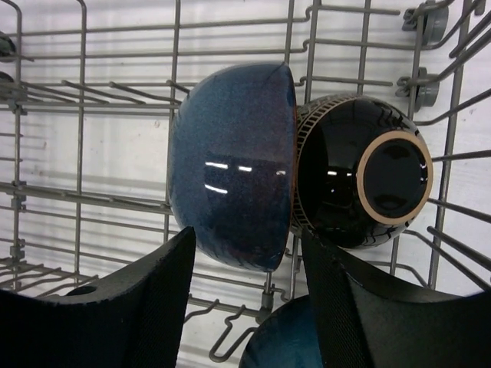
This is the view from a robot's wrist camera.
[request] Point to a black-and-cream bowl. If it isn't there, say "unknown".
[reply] column 360, row 172
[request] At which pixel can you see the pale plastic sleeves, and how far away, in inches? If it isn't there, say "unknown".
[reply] unknown
